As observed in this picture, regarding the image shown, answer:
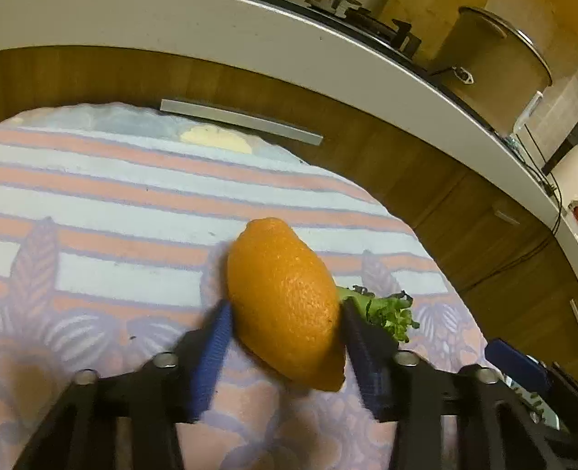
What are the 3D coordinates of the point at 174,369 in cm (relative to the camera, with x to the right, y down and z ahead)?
(-3.5, 4.1, 7.4)

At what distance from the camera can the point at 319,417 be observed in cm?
11.2

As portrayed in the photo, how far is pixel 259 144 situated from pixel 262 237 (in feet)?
0.379

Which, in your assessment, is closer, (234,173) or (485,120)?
(234,173)

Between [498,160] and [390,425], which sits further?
[498,160]

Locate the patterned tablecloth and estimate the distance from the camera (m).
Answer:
[59, 231], 0.106 m

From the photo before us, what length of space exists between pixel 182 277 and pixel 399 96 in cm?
21.9

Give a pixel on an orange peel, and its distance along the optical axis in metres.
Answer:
(284,299), 0.108 metres

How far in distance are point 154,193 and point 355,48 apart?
0.173 meters

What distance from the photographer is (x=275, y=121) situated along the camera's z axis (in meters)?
0.225

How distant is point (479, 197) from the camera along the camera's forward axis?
1.189 ft

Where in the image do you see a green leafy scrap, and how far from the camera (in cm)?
(388, 314), 13.7 cm

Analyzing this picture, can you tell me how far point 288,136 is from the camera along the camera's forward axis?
235mm

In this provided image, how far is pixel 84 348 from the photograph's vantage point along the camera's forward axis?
0.281 ft

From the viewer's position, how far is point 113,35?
0.129m

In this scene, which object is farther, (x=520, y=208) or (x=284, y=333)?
(x=520, y=208)

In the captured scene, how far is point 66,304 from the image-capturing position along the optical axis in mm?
91

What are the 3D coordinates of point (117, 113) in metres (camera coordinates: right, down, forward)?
(-0.130, -0.092, 0.169)

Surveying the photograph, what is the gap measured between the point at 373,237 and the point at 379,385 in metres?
0.139

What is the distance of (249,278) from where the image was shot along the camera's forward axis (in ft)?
0.380
